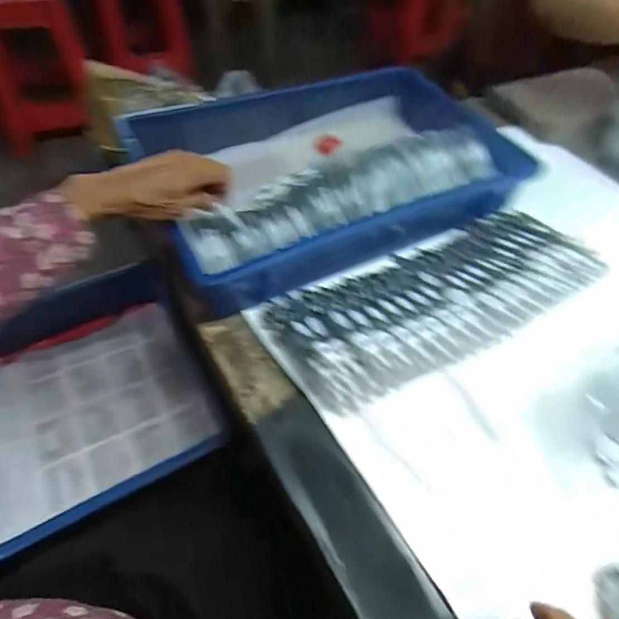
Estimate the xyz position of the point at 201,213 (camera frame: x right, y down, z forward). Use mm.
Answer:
(-107, -94, 429)

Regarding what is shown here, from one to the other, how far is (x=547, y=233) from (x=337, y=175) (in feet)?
0.807

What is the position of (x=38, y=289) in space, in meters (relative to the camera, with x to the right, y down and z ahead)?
(-0.201, -0.015, 0.322)

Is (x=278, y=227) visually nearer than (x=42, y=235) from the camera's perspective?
No

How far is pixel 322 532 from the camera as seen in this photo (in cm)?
31.6

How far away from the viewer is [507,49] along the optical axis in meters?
1.254

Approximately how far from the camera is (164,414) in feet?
1.805

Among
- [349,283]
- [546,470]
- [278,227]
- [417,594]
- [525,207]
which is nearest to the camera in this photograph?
[417,594]

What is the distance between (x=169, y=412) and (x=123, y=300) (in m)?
0.198

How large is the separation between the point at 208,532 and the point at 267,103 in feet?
1.708

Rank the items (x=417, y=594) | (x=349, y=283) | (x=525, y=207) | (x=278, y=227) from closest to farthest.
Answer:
(x=417, y=594), (x=349, y=283), (x=278, y=227), (x=525, y=207)

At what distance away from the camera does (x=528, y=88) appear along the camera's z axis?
2.591 feet

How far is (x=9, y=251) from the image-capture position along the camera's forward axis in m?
0.306

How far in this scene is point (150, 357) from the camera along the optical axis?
0.593m

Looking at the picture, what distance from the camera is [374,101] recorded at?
0.682 metres

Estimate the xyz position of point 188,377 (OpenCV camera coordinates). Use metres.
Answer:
(-0.159, 0.089, 0.571)

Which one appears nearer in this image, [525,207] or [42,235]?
[42,235]

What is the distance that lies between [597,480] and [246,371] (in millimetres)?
312

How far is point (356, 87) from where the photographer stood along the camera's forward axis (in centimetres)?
65.4

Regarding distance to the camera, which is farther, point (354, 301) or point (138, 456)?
point (138, 456)

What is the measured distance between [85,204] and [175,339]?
0.294 metres

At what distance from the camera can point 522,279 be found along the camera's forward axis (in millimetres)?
421

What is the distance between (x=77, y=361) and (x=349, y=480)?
0.438m
